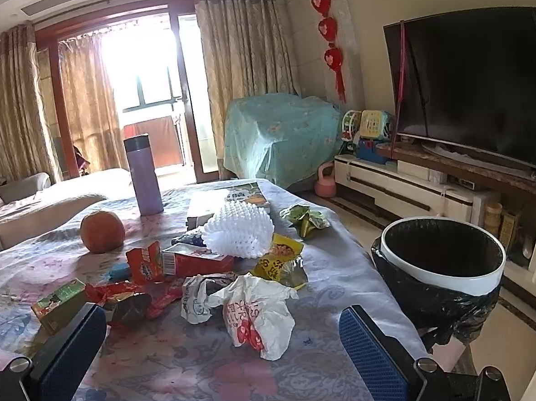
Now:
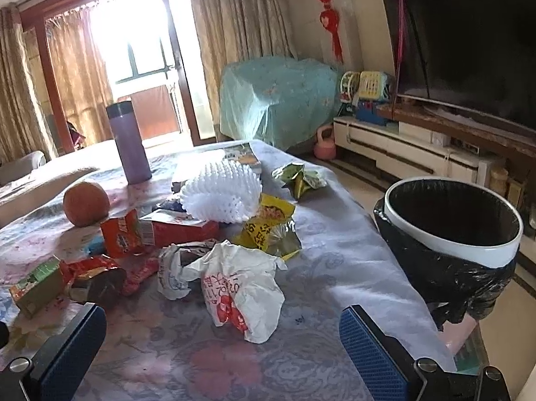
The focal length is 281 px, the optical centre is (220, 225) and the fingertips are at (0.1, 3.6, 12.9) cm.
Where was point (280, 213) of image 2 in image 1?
[290, 251]
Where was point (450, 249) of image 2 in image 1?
[437, 281]
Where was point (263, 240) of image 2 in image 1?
[276, 274]
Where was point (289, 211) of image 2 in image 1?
[298, 249]
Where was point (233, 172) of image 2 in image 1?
[250, 213]
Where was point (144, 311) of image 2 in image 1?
[166, 333]
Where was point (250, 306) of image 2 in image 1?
[267, 328]
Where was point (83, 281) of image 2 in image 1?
[111, 304]
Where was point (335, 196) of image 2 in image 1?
[337, 235]
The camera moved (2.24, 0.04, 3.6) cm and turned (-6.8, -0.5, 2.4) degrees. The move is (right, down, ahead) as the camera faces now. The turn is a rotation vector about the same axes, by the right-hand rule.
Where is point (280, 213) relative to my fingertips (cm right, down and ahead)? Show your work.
Match in image 1: (290, 251)
Lens distortion: small
With the camera's turn undone = (290, 251) rotated by (6.8, 0.5, -2.4) degrees = (293, 215)
Disparity in x = 293 - 280 = 13 px
Pixels from centre = 293 - 220 = 73 px
Depth = (focal length * move right - pixels from centre * move ahead) / disparity = (281 * 2.24 - 73 * 3.6) / 13 = (629.44 - 262.8) / 13 = 366.64 / 13 = 28.2 cm
Right of the camera: about 6.2 cm
Down from the camera: about -1.2 cm
Offset = (right, down, depth) - fingertips = (6.2, -1.2, 28.2) - (0.1, 3.6, 12.9) = (6.1, -4.8, 15.3) cm
If I closed now, would that point be between the fingertips? no
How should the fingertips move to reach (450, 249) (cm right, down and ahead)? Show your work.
Match in image 1: (437, 281)
Lens distortion: too large to triangulate
Depth: about 19.0 cm
Right of the camera: about 20.9 cm
Down from the camera: about 2.2 cm
Offset = (right, down, depth) - fingertips = (20.9, 2.2, 19.0) - (0.1, 3.6, 12.9) = (20.8, -1.4, 6.1) cm
If I closed now, would that point be between the fingertips? no
